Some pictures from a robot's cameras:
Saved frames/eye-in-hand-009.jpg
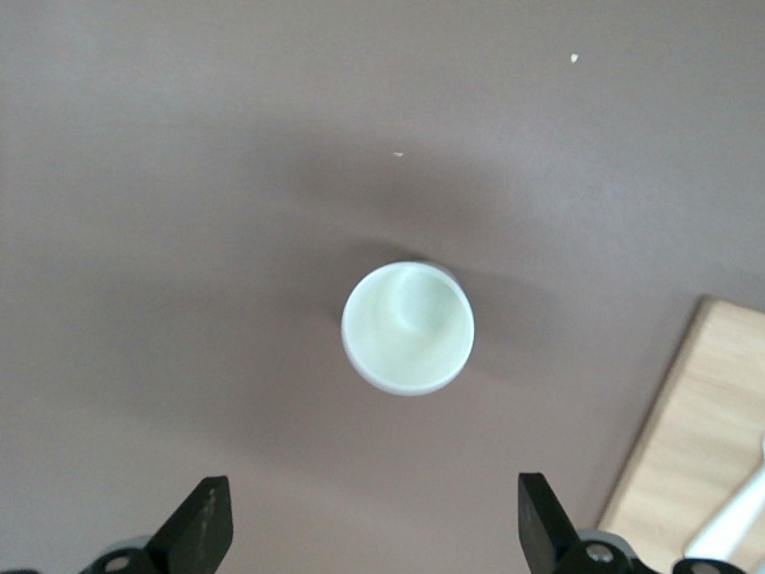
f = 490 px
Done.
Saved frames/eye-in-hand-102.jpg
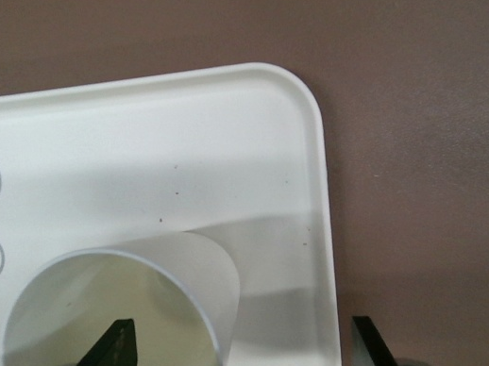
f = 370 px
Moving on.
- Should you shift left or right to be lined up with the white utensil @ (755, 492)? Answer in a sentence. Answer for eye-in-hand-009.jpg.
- To line up with the white utensil @ (755, 492), the gripper must shift right.
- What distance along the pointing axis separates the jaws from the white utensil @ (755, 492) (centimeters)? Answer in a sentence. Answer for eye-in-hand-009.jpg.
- Depth-wise, along the approach, the white utensil @ (755, 492) lies in front of the fingers by 15.8 cm.
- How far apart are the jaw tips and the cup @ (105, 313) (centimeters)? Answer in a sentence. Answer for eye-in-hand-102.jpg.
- The separation between the fingertips and the cup @ (105, 313) measures 6.6 cm.
